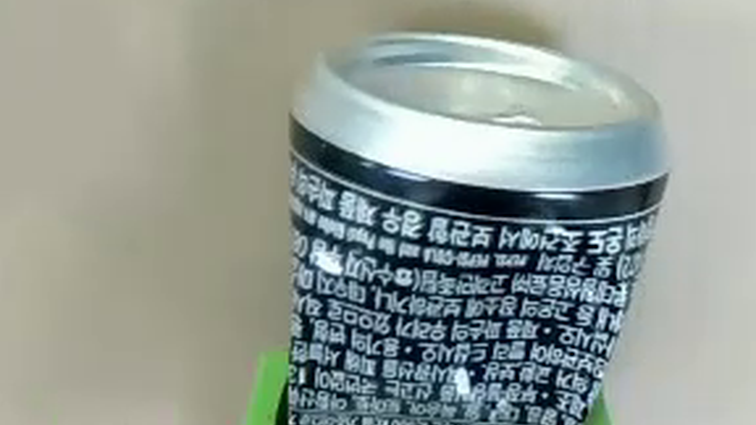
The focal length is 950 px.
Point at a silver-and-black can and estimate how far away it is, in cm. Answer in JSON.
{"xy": [471, 331], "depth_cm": 10.8}
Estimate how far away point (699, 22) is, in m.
0.131
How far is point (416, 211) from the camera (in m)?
0.103
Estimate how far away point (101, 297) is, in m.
0.148
